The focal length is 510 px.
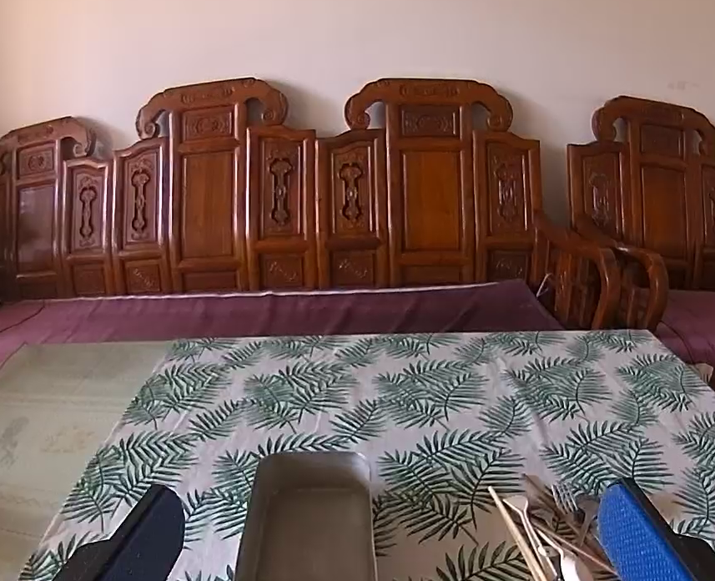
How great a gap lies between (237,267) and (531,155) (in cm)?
99.6

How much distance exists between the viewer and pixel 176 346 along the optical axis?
949 millimetres

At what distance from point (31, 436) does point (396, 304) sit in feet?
3.289

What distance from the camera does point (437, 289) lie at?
5.011 feet

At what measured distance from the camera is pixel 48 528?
47.3 cm

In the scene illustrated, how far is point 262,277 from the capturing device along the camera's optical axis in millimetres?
1610

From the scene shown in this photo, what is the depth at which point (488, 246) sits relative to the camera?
1.568 meters

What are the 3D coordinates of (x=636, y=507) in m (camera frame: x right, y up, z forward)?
(0.058, -0.045, 0.089)

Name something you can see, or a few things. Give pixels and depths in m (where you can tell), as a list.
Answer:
- glass table (9,434)
- carved wooden sofa (259,209): 1.589 m

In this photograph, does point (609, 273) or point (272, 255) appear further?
point (272, 255)

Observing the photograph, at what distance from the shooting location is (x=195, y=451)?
631 millimetres

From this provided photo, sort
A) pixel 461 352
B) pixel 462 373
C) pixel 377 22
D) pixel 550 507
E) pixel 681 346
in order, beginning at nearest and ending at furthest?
1. pixel 550 507
2. pixel 462 373
3. pixel 461 352
4. pixel 681 346
5. pixel 377 22

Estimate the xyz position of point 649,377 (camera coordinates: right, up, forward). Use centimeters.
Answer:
(50.0, -14.1, 76.9)

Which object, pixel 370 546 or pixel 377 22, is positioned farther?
pixel 377 22

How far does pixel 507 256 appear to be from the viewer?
1568 mm

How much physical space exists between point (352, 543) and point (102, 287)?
1480 mm

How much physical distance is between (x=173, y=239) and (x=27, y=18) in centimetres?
114.6

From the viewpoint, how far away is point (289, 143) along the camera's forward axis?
1.568m
